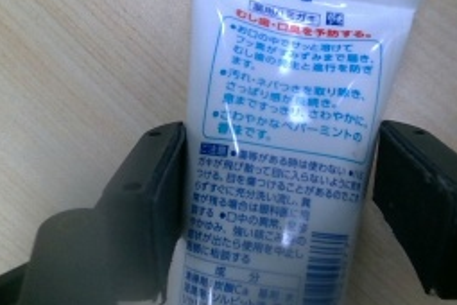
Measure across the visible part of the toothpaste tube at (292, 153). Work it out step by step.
True span ≈ 4.1 cm
Edge pixels: (189, 148), (371, 157)
Span in pixels = √((371 - 189)² + (157 - 148)²) = 182 px
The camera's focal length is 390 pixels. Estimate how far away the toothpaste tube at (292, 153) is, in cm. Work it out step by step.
Depth = focal length × true span / span in pixels = 390 × 4.1 / 182 = 8.8 cm
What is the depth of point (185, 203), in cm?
8.6
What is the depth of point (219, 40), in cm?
8.7
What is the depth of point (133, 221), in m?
0.066
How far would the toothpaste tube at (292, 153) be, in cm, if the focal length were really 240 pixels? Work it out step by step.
Depth = focal length × true span / span in pixels = 240 × 4.1 / 182 = 5.4 cm
